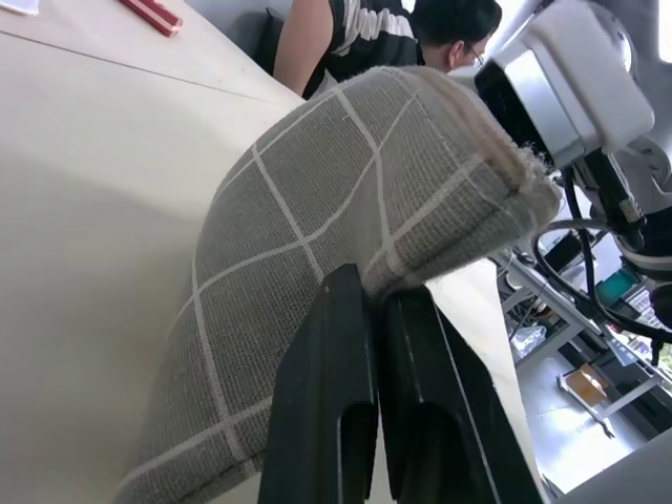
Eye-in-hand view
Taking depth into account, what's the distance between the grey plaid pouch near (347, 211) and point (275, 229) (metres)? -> 0.024 m
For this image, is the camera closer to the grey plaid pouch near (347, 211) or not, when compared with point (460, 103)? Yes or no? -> no
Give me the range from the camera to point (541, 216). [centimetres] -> 6.6 cm
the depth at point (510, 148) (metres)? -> 0.066 m
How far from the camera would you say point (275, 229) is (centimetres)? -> 12.2 cm
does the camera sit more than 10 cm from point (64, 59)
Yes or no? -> yes
